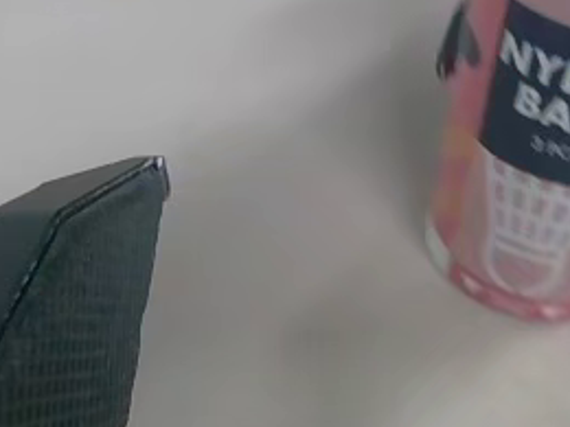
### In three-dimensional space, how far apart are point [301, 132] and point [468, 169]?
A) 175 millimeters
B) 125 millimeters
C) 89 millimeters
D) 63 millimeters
C

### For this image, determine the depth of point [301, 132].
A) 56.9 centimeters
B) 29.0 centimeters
B

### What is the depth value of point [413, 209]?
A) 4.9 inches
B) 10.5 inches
B

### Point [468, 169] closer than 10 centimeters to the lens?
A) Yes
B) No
B

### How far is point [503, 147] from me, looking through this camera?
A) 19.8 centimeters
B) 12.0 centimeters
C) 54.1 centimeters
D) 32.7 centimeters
A

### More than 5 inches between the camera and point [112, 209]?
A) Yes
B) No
B

